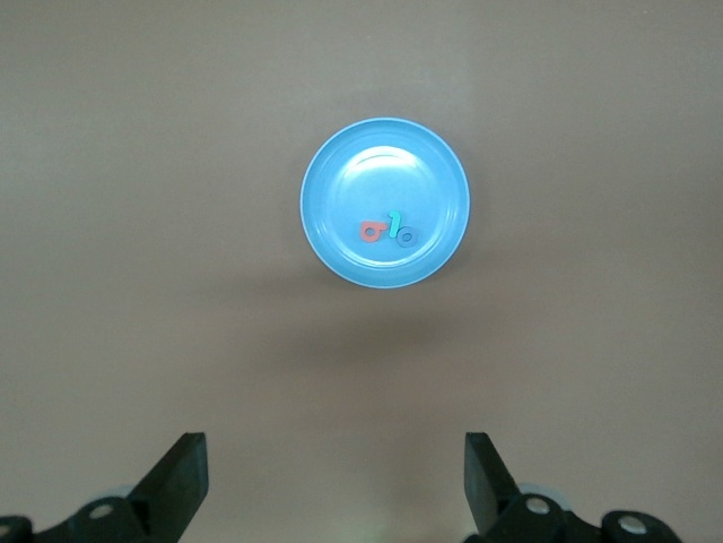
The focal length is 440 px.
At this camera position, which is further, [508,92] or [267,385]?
[267,385]

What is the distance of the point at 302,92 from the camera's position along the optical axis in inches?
19.99

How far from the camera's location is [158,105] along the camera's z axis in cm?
51.2

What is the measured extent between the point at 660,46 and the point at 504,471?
22.48 inches

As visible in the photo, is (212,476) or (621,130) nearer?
(621,130)

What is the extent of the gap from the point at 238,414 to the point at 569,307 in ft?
1.521

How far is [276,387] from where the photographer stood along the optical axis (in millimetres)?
589

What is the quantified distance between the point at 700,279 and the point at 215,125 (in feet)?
2.081

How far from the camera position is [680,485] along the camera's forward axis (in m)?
0.619

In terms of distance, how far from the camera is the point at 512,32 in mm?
492

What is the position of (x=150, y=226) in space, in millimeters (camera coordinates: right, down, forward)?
(-267, -62, 543)

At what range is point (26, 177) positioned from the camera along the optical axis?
53.0 centimetres

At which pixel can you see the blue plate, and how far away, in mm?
(384, 170), 520 mm

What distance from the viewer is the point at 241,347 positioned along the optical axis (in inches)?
22.72

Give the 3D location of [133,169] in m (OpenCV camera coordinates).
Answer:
(-0.280, -0.130, 0.527)

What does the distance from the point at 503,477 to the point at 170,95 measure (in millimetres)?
543

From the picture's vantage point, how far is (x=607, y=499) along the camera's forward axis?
62.5 centimetres

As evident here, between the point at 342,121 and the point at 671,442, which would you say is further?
the point at 671,442
